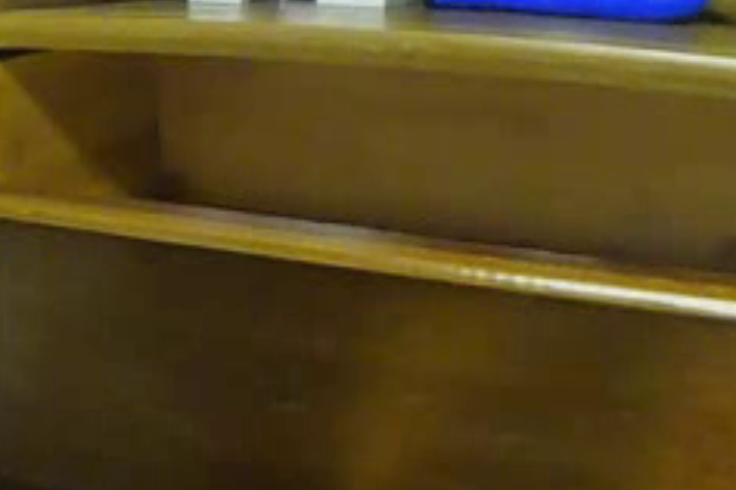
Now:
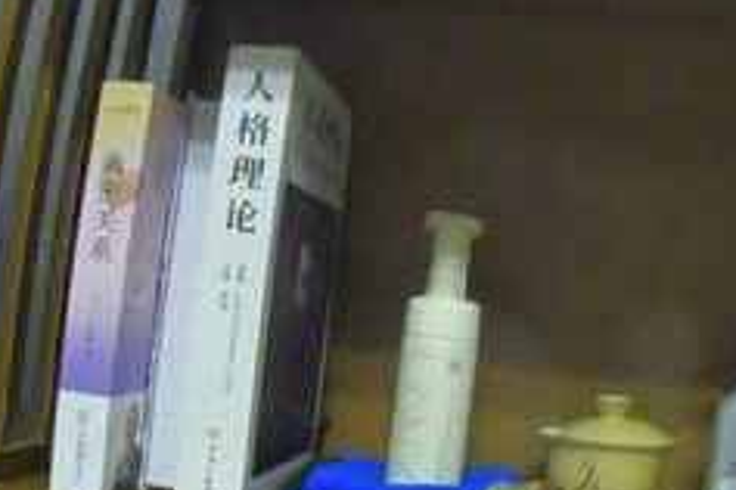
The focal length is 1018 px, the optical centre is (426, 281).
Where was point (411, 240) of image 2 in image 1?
out of view
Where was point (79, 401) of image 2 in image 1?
out of view
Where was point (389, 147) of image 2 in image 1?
out of view
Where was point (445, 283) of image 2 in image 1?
out of view
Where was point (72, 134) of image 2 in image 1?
out of view
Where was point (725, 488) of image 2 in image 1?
out of view
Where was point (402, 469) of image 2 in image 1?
out of view
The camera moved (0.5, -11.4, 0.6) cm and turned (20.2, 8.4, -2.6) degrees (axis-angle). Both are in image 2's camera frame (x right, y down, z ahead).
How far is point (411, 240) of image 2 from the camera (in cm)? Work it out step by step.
In image 1: out of view, so can't triangulate
Depth ≈ 66.8 cm
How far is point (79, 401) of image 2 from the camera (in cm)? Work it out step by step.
In image 1: out of view, so can't triangulate
Depth ≈ 46.9 cm
